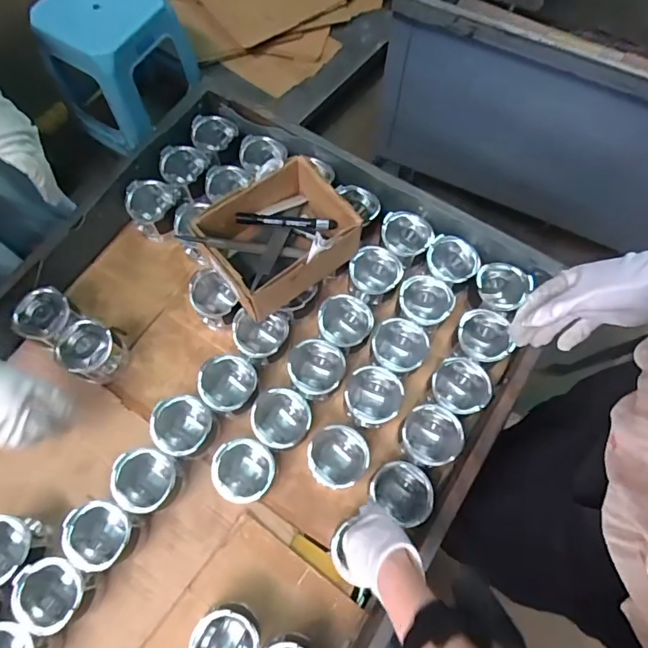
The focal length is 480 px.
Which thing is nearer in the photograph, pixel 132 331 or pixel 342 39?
pixel 132 331

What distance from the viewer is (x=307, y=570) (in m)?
0.676

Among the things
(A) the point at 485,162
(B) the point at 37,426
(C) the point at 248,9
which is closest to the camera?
(B) the point at 37,426

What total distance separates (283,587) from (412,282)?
1.580 feet

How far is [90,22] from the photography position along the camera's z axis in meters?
1.127

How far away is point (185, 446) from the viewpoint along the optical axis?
67.2 centimetres

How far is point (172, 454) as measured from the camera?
0.653 metres

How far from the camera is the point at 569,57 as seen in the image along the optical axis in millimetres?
904

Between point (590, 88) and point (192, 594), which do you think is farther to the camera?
point (590, 88)

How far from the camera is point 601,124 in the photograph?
41.22 inches

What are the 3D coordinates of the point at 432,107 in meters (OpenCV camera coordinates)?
(0.264, -0.528, 1.175)

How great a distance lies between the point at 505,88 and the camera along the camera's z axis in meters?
1.019

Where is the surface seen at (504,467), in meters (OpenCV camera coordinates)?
(0.218, 0.173, 0.581)

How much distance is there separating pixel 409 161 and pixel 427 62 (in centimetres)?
34.1

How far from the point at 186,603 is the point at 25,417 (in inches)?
12.69

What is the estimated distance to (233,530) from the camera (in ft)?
2.258

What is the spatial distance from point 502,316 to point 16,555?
755 millimetres

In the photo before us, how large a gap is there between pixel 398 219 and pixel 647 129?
65.8 cm

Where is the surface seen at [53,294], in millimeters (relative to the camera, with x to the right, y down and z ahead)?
(-406, -44, 724)

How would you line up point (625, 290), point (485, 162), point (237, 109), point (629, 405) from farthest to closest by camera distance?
point (485, 162) → point (237, 109) → point (625, 290) → point (629, 405)

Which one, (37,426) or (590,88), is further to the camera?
(590,88)

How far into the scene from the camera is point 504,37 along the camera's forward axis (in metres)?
0.922

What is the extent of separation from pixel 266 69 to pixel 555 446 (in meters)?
1.384
